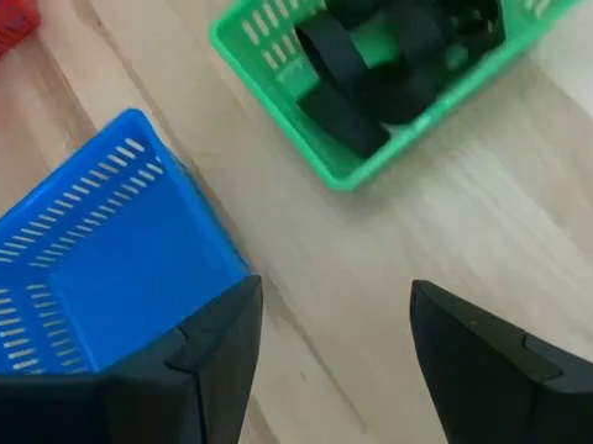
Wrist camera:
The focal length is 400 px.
To bring the jaws onto the green basket at x=314, y=154 vertically in the wrist view, the gripper should travel 23 mm up.
Measured sideways from the fingers, the position of the green basket at x=314, y=154 is 5 mm left.
The along-axis distance from the fingertips to the blue basket at x=90, y=259 works out to 144 mm.
The approach-axis offset between the TCP and the green basket at x=314, y=154 is 81 mm.
